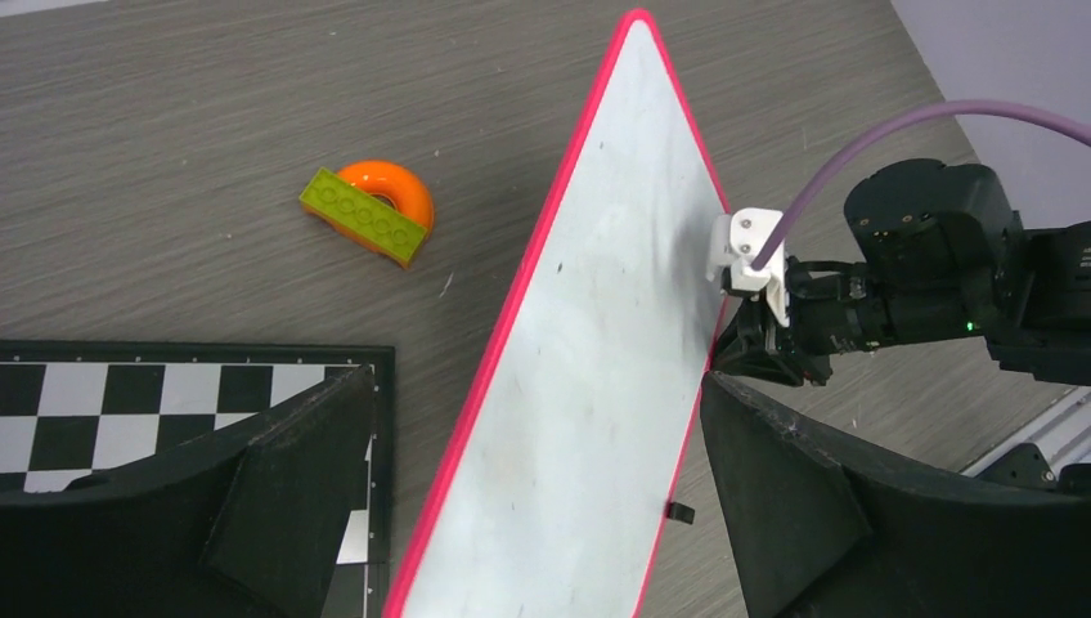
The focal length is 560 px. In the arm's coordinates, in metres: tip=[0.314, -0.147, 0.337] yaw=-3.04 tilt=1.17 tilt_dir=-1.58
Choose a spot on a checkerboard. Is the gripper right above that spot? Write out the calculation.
Checkerboard: at (103, 402)
Spot straight below the gripper: (481, 415)
Gap right in the picture ≈ -0.232 m
Gap up in the picture ≈ 0.022 m
Picture right, in the arm's axes = (cos(yaw), sin(yaw)) = (cos(-3.04), sin(-3.04)) = (-0.995, -0.101)
Picture up, in the arm's axes = (-sin(yaw), cos(yaw)) = (0.101, -0.995)
Move = gap right · picture right + gap up · picture up = -0.232 · (-0.995, -0.101) + 0.022 · (0.101, -0.995) = (0.233, 0.002) m
Goal = tip + move = (0.314, -0.147) + (0.233, 0.002) = (0.547, -0.145) m
Distance to move = √(0.233² + 0.002²) = 0.233 m
Lined up (within 0.02 m)? 0.233 ≥ 0.02, so no
